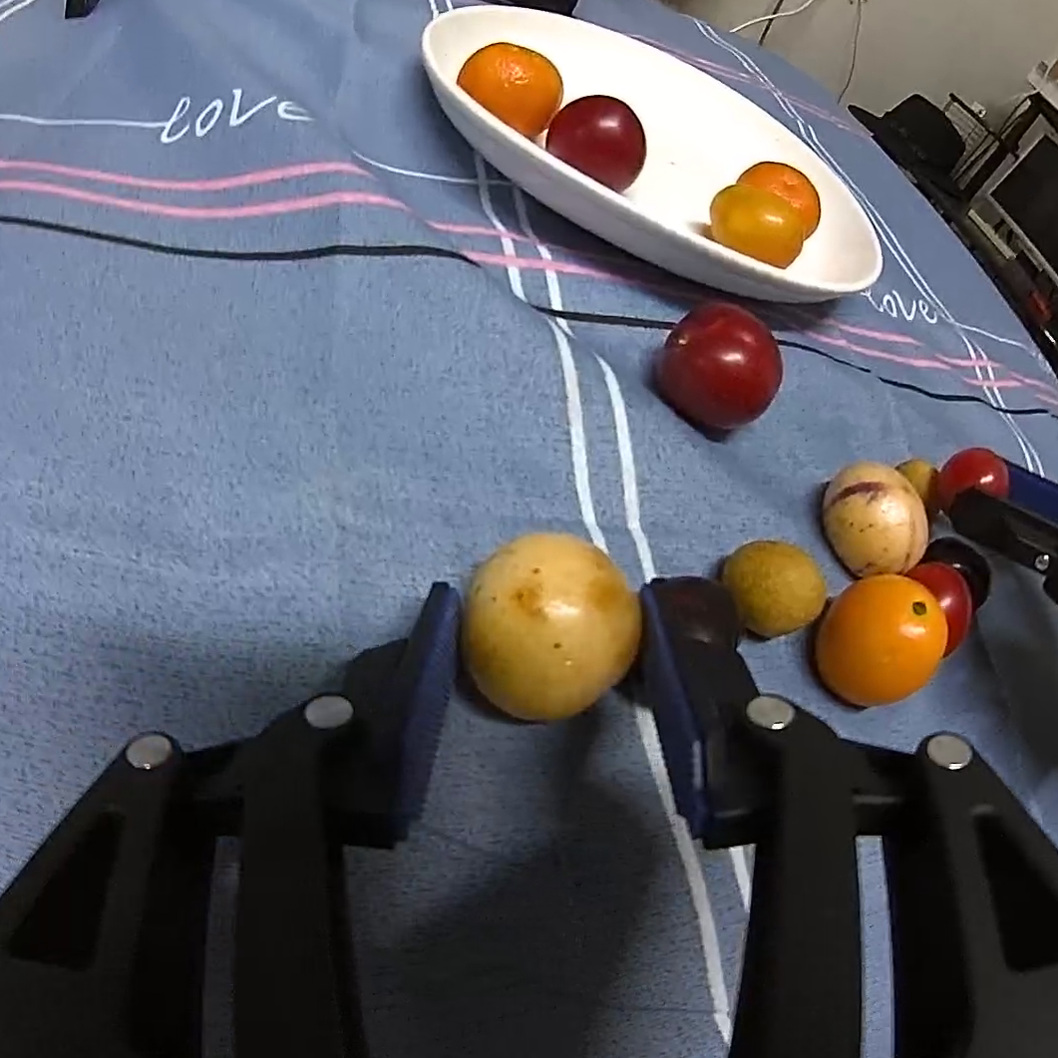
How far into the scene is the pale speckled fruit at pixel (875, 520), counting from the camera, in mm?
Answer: 170 mm
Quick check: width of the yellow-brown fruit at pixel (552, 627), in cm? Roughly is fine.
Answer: 4 cm
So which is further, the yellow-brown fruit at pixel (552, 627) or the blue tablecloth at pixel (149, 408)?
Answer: the blue tablecloth
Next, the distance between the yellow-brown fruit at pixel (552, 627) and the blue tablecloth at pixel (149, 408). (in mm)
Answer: 105 mm
